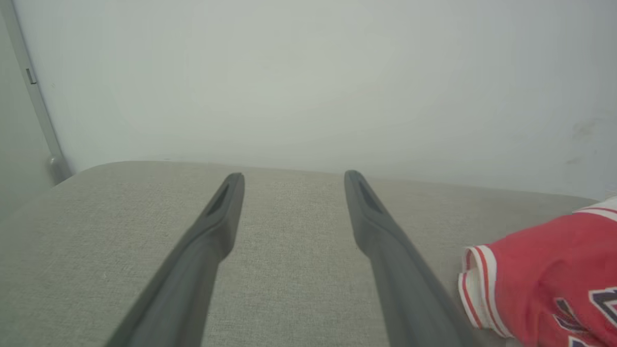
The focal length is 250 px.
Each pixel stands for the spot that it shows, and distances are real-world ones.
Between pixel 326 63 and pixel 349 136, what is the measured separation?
7.28 inches

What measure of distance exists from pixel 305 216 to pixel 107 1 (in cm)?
60.7

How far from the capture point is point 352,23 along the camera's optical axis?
1.698ft

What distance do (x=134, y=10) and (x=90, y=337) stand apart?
0.60 m

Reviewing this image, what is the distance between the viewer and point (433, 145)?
653 mm

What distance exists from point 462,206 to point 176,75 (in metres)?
0.64

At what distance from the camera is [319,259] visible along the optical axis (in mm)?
286

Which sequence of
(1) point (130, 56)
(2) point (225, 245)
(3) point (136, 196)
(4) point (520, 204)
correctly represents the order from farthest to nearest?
(1) point (130, 56) > (4) point (520, 204) > (3) point (136, 196) > (2) point (225, 245)

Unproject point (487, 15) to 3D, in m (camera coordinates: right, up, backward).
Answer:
(0.382, 0.337, -0.512)

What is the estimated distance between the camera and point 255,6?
501 mm

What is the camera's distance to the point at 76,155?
2.200 feet

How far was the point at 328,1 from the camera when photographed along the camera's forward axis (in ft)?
1.63

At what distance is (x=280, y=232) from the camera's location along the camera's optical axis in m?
0.32

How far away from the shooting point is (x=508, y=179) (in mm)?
708

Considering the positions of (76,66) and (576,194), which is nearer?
(76,66)

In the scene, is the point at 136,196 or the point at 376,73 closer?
the point at 136,196

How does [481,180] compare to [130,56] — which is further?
[481,180]

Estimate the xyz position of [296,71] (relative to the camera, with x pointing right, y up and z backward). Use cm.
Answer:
(-2.7, 23.1, -56.2)

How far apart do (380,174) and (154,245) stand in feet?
1.81

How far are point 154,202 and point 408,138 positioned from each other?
566 millimetres

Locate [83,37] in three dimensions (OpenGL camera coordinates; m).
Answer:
(-0.501, 0.302, -0.523)

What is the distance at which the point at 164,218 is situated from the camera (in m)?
0.32

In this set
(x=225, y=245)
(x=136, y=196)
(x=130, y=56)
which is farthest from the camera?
(x=130, y=56)
